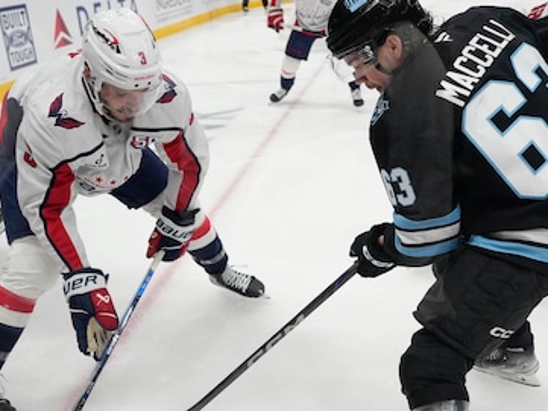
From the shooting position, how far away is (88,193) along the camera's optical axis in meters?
2.09

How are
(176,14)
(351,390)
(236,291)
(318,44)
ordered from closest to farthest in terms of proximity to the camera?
1. (351,390)
2. (236,291)
3. (318,44)
4. (176,14)

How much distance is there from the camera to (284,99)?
5.81 meters

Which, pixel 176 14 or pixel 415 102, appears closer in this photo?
pixel 415 102

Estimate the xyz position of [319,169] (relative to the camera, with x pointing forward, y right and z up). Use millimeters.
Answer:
(4073, 267, 214)

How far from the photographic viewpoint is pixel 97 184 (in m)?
1.98

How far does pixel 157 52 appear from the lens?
168cm

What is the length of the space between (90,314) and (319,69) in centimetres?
555

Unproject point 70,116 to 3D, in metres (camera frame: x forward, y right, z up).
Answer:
(1.71, -0.54, 0.24)

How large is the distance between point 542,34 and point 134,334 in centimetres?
163

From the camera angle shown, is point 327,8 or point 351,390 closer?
point 351,390

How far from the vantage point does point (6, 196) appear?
1879mm

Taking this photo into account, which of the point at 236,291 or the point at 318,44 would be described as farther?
the point at 318,44

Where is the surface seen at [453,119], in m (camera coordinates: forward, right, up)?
(1.30, 0.33, 0.16)

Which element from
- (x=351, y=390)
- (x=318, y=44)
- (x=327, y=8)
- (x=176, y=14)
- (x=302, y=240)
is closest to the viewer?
(x=351, y=390)

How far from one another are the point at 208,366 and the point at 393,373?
2.00ft

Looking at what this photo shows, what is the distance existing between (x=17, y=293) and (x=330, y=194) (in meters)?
2.17

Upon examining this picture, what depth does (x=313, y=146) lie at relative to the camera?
4518mm

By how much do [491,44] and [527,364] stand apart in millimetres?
1114

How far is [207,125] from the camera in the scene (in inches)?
198

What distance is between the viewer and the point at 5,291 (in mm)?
1801

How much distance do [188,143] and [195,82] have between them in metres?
4.54

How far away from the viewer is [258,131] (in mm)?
4880
